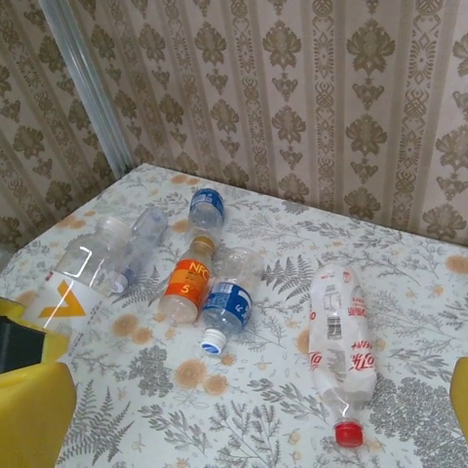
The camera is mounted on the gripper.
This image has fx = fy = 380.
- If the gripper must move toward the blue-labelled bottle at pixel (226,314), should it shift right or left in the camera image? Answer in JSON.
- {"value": "left"}
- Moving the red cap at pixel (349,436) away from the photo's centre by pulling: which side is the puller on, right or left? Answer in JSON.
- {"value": "right"}
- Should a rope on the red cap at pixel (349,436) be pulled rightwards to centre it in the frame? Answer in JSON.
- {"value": "no"}
